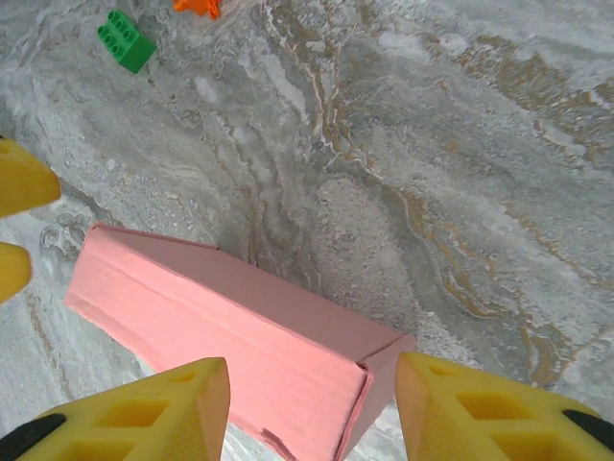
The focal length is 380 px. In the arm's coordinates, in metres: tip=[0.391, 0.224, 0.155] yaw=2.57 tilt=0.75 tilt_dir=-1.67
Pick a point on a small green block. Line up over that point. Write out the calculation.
Small green block: at (126, 41)
Going straight down, the gripper lands at: (355, 356)
Offset right in the picture ~ -0.214 m
Offset up in the picture ~ 0.246 m
Picture right, in the arm's axes = (cos(yaw), sin(yaw)) = (cos(2.57), sin(2.57)) = (-0.841, 0.541)
Picture up, in the arm's axes = (-sin(yaw), cos(yaw)) = (-0.541, -0.841)
Move = offset right * picture right + offset up * picture up = -0.214 * (-0.841, 0.541) + 0.246 * (-0.541, -0.841) = (0.047, -0.323) m
Target = tip + move = (0.391, 0.224) + (0.047, -0.323) = (0.438, -0.099) m
Distance to move = sqrt(0.047**2 + (-0.323)**2) = 0.326 m
Lined up before moving (within 0.02 m)? 0.326 >= 0.02, so no
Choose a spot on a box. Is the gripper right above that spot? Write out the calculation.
Box: at (231, 336)
Going straight down, the gripper lands at: (355, 356)
Offset right in the picture ~ -0.047 m
Offset up in the picture ~ 0.006 m
Picture right, in the arm's axes = (cos(yaw), sin(yaw)) = (cos(2.57), sin(2.57)) = (-0.841, 0.541)
Picture up, in the arm's axes = (-sin(yaw), cos(yaw)) = (-0.541, -0.841)
Move = offset right * picture right + offset up * picture up = -0.047 * (-0.841, 0.541) + 0.006 * (-0.541, -0.841) = (0.036, -0.030) m
Target = tip + move = (0.391, 0.224) + (0.036, -0.030) = (0.427, 0.194) m
Distance to move = sqrt(0.036**2 + (-0.030)**2) = 0.047 m
Lined up (within 0.02 m)? 0.047 >= 0.02, so no
